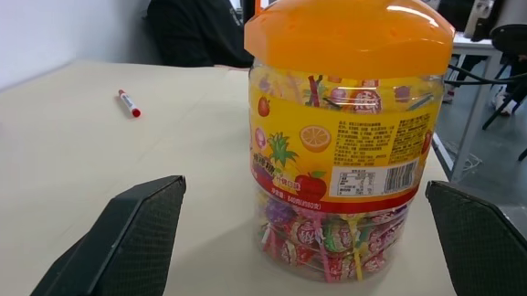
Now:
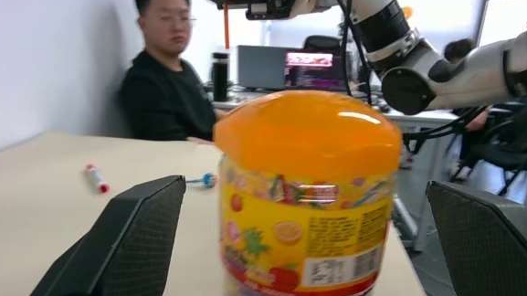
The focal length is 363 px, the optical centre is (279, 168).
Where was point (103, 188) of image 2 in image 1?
[135, 113]
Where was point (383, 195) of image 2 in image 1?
[425, 102]
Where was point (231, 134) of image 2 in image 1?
[259, 31]
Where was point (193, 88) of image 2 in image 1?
[222, 13]
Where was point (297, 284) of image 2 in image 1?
[323, 194]
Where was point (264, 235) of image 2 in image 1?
[290, 140]
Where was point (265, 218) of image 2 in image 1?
[292, 124]
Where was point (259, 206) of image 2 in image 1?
[286, 109]
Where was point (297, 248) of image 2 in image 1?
[324, 154]
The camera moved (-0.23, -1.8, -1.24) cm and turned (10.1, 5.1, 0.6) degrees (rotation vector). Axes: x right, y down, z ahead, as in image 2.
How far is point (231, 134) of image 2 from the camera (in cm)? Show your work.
Same point in image 1: (259, 31)
Lens distortion: small
With the camera's turn undone = (259, 31) rotated by (-10.1, -5.1, -0.6) degrees = (227, 100)
Shift in y = 100 - 134 = -34 px
Pixels from centre = 100 - 168 = -68 px
Depth = (focal length · move down - pixels from centre · move ahead) / shift = (363 · (-1.8) - (-68) · (-1.24)) / (-34) = (-653.4 - 84.32) / (-34) = -737.72 / (-34) = 21.7 cm
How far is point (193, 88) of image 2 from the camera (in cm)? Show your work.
Same point in image 1: (222, 13)
Lens distortion: small
With the camera's turn undone = (222, 13) rotated by (-10.1, -5.1, -0.6) degrees = (191, 83)
Shift in y = 83 - 88 = -5 px, too small to triangulate
Depth by eye ≈ 119.5 cm
